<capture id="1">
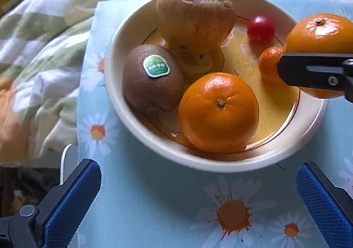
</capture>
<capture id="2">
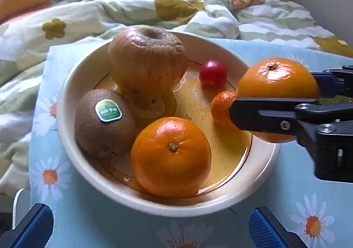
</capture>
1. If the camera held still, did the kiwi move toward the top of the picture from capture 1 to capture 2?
No.
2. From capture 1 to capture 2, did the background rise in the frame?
No.
